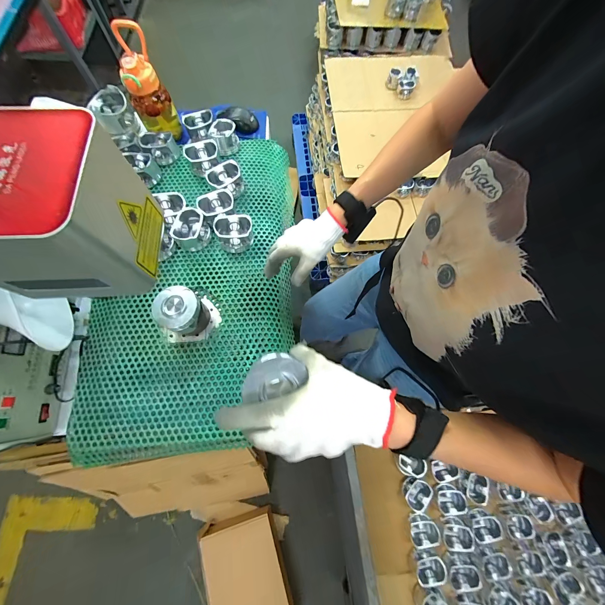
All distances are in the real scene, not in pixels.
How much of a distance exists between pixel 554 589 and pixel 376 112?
1706mm

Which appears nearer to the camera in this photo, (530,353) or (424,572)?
(530,353)

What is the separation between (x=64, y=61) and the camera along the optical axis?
5.117 feet

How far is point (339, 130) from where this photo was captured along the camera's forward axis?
114.5 cm

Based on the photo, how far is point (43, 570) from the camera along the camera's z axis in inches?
58.54

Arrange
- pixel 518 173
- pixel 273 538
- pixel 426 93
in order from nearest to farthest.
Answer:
1. pixel 518 173
2. pixel 273 538
3. pixel 426 93

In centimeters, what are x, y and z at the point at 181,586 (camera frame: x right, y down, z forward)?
(-68.9, 161.3, 147.5)

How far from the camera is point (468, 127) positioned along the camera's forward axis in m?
0.212

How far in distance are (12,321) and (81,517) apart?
107.5 centimetres

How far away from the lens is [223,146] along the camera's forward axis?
2.059ft

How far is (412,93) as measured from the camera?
3.922ft

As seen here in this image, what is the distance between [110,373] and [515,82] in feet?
2.074

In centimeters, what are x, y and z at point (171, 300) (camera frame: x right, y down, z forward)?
(-22.3, -0.3, 44.1)

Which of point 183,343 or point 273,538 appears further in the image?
point 273,538

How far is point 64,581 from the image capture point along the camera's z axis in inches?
58.63

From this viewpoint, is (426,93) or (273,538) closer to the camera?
(273,538)

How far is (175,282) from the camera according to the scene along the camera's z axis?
0.527m

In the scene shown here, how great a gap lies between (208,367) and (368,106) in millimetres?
1348

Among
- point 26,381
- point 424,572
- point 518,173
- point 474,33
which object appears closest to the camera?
point 518,173

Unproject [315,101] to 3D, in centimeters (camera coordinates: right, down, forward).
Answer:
(7.1, -106.8, 137.6)

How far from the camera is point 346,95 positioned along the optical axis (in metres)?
1.235

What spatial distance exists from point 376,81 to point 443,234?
1469 millimetres

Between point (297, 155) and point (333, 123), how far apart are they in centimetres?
33.9
